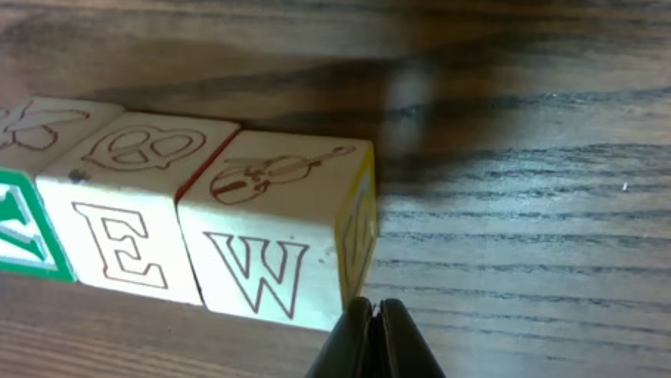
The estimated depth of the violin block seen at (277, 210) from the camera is 84 millimetres.
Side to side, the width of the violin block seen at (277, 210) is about 40 millimetres.
